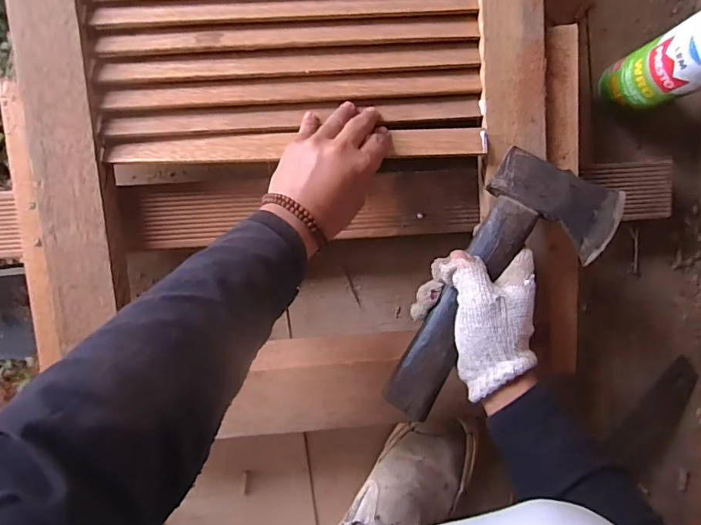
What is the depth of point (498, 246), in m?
0.42
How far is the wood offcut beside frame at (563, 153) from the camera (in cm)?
49.2
